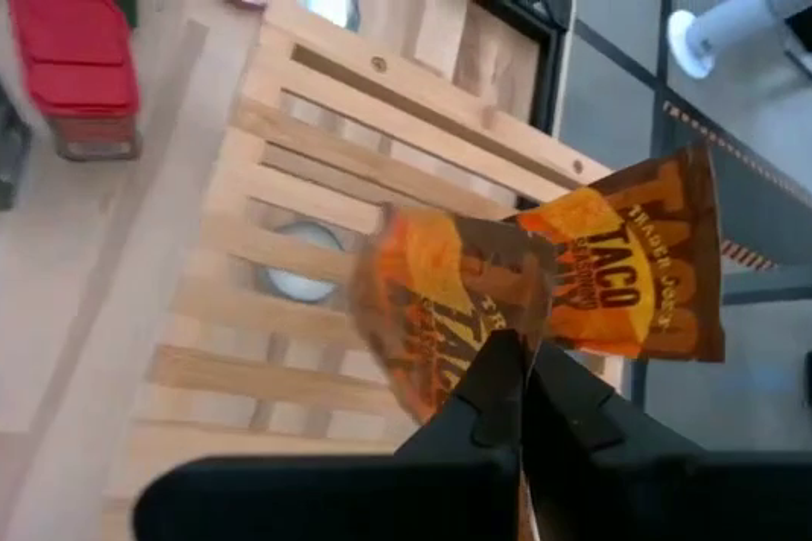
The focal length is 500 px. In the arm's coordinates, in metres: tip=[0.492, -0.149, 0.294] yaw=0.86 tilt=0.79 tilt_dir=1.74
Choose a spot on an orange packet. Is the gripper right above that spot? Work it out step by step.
Orange packet: pixel (444, 312)
Spot straight below the gripper: (433, 362)
Error right in the image ≈ -0.002 m
Error up in the image ≈ 0.013 m
Image right, in the arm's axes = (cos(yaw), sin(yaw)) = (cos(0.86), sin(0.86)) = (0.652, 0.758)
Image up, in the arm's axes = (-sin(yaw), cos(yaw)) = (-0.758, 0.652)
Move = error right · image right + error up · image up = -0.002 · (0.652, 0.758) + 0.013 · (-0.758, 0.652) = (-0.011, 0.007) m
Target = tip + move = (0.492, -0.149) + (-0.011, 0.007) = (0.481, -0.142) m
Distance to move = √((-0.011)² + 0.007²) = 0.013 m
Lined up (within 0.02 m)? 0.013 < 0.02, so yes
